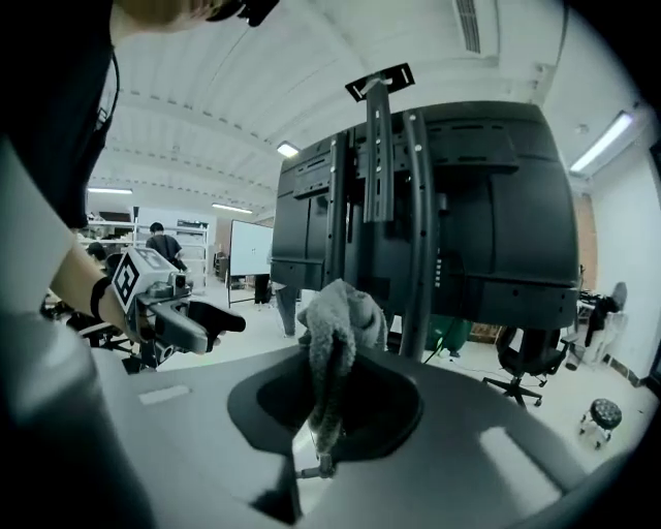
Prompt: Can you see whether the spot at pixel (351, 318) or the spot at pixel (257, 266) is farther from the camera?
Response: The spot at pixel (257, 266).

Prompt: Distance of the spot at pixel (284, 189) from the lens?
Response: 29.5 in.

Prompt: Which has more distance from the camera: the spot at pixel (235, 188) or the spot at pixel (404, 277)?
Response: The spot at pixel (235, 188).

Prompt: Measured from the camera, is the spot at pixel (335, 344) farther than the spot at pixel (334, 294)?
Response: No.

Prompt: Please determine how far apart the spot at pixel (404, 277) and the spot at pixel (334, 294) are.
Response: 13.0 in.

Prompt: need distance the spot at pixel (235, 188) to the spot at pixel (257, 266)
Response: 91.2 in.

